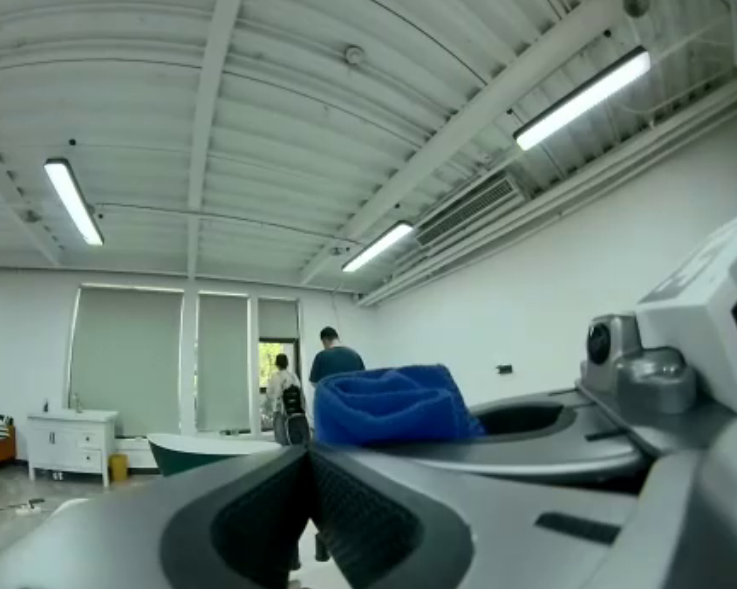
What distance is the cloth at x=389, y=405 from the camera at?
[A] 0.11 m [B] 0.23 m
[A] 0.11 m
Is point x=178, y=116 less than 0.58 m out from the lens?
[A] Yes [B] No
[B] No
please estimate depth for point x=434, y=303
[A] 4.13 m [B] 22.09 m [C] 12.63 m [D] 7.22 m
[A] 4.13 m
Does the camera see point x=434, y=407 at a greater distance than point x=144, y=335?
[A] Yes [B] No
[B] No
From the camera, how far is point x=248, y=355?
[A] 1.68 m [B] 3.55 m [C] 7.51 m [D] 15.86 m
[B] 3.55 m
What's the distance to point x=497, y=207 from the camera position?
[A] 1.62 m [B] 4.72 m [C] 8.06 m [D] 2.77 m
[D] 2.77 m
